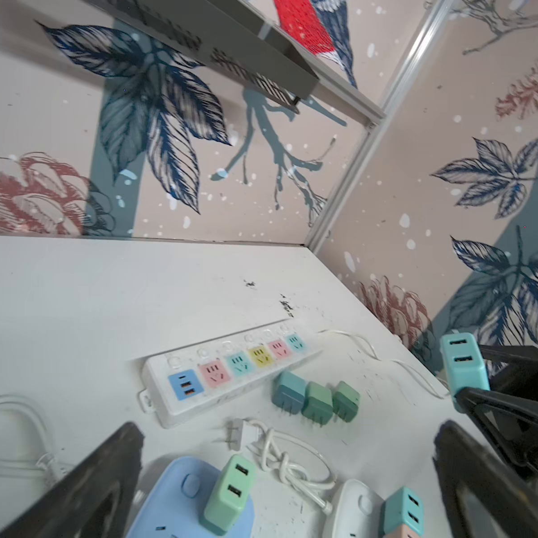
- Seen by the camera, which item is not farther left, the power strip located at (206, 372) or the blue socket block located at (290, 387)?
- the blue socket block
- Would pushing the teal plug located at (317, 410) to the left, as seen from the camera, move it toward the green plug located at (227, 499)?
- yes
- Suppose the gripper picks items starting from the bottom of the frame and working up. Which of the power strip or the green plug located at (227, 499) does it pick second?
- the power strip
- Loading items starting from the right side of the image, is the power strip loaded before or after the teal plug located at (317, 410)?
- after
